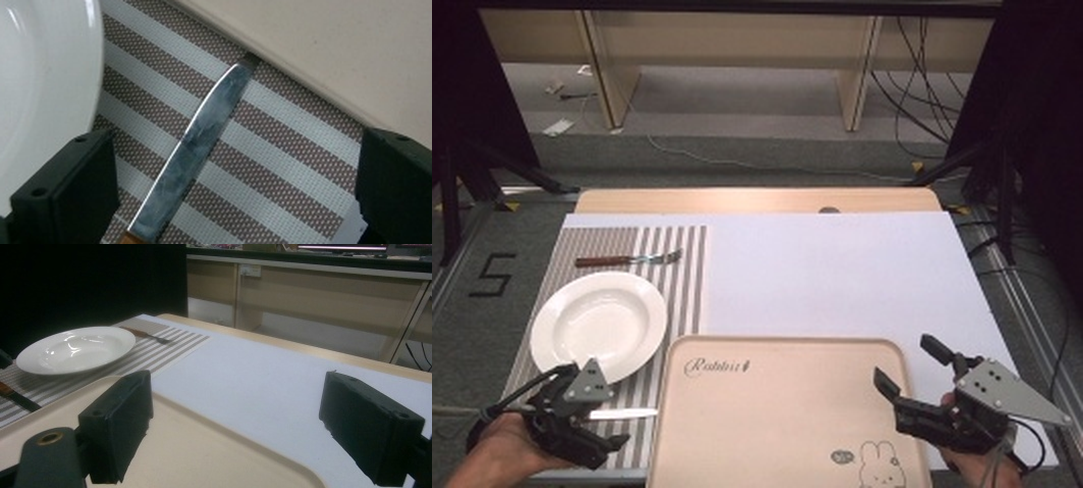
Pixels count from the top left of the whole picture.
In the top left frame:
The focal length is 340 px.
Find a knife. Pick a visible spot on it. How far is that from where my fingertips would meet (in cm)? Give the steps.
Where the fingertips would meet: pixel (239, 146), depth ≈ 11.4 cm
Knife: pixel (188, 171), depth ≈ 16.0 cm
Ahead = object depth - fingertip depth = 16.0 - 11.4 = 4.6 cm
Right of the fingertips ≈ -2.0 cm
Down from the fingertips ≈ 1.5 cm
Total distance = sqrt(ahead^2 + right^2 + down^2) = sqrt(4.6^2 + (-2.0)^2 + 1.5^2) = 5.2 cm
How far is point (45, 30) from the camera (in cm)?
15.4
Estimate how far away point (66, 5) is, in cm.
14.9
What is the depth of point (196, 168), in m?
0.161
